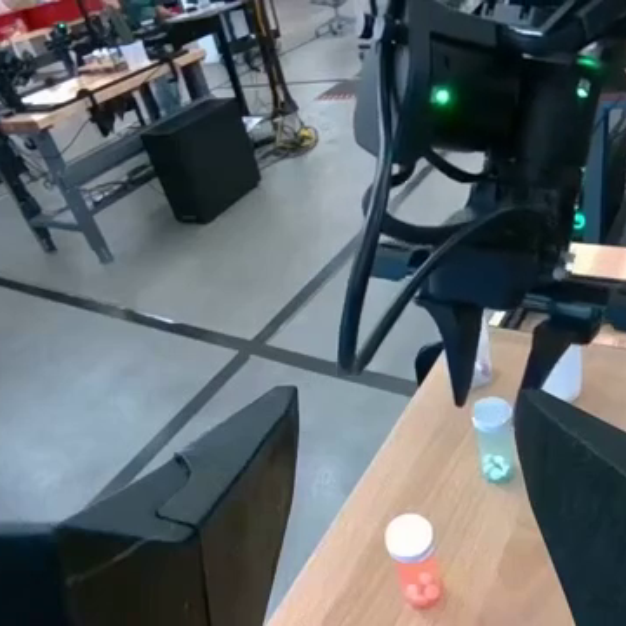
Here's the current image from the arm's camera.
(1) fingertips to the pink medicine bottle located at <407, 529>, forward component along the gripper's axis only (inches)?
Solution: 6.1 in
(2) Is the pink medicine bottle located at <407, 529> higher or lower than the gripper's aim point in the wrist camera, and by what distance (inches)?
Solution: Down by 6.3 in
